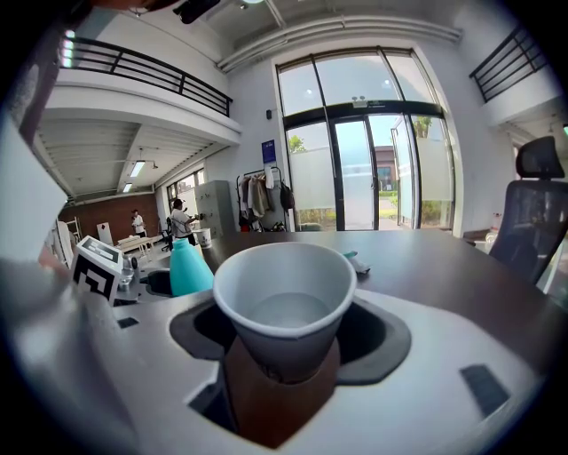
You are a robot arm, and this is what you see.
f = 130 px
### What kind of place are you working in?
I'm in a bright, high-ceilinged indoor workspace with tall glass doors and an upper level with railings.

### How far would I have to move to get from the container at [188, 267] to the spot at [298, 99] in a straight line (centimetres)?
My estimate is 344cm.

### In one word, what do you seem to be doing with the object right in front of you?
Grasping

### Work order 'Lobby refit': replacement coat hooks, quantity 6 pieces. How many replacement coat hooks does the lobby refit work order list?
6 pieces

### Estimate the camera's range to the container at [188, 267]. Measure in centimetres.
Depth: 16cm.

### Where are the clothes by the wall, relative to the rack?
The clothes are hanging on the rack.

